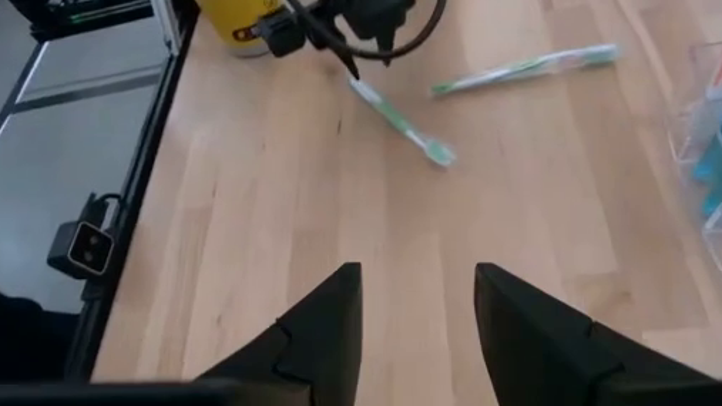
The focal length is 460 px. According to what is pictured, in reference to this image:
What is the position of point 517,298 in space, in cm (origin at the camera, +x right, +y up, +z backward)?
(2.9, -1.8, -8.4)

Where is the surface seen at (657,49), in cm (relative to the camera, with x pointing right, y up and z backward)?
(29.9, 15.5, -45.1)

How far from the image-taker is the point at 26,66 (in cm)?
242.6

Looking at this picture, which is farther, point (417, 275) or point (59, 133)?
point (59, 133)

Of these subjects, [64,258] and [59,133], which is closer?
[64,258]

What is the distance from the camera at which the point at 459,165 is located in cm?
44.1

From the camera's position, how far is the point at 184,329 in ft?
1.404

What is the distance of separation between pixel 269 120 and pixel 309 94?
5.6 centimetres

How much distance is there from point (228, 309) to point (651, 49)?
487 mm

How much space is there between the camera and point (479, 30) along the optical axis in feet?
1.740

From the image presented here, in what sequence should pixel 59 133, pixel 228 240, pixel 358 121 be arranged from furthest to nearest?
pixel 59 133 > pixel 358 121 > pixel 228 240

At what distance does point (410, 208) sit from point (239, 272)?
0.173m

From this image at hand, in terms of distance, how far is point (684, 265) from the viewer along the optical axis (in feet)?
1.118

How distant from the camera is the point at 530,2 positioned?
1.749ft

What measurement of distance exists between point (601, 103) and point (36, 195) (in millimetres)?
2098

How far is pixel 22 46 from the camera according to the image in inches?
100.27

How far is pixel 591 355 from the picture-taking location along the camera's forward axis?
6.3 cm

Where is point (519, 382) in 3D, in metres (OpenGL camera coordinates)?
(0.028, -0.032, -0.081)

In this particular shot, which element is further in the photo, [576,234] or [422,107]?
[422,107]

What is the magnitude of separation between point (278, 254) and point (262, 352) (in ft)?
1.267

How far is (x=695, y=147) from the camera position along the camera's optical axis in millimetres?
381

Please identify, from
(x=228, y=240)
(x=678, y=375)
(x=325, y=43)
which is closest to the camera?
(x=678, y=375)

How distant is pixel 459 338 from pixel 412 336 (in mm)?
37
